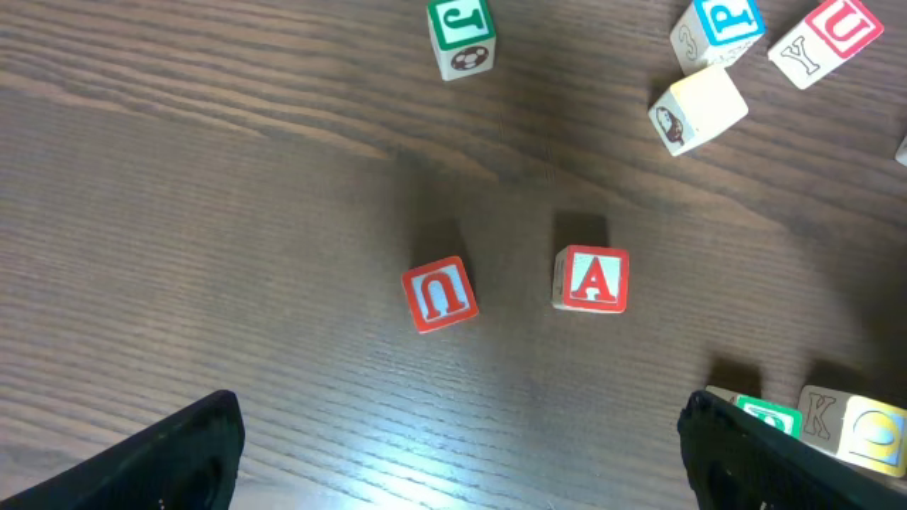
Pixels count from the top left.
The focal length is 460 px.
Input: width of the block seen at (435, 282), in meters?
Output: ~0.030 m
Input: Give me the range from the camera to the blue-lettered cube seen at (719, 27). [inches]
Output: ~9.2 in
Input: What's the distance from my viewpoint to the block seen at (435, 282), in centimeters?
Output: ~21.9 cm
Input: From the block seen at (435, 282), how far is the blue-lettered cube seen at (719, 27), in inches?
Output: ~7.6 in
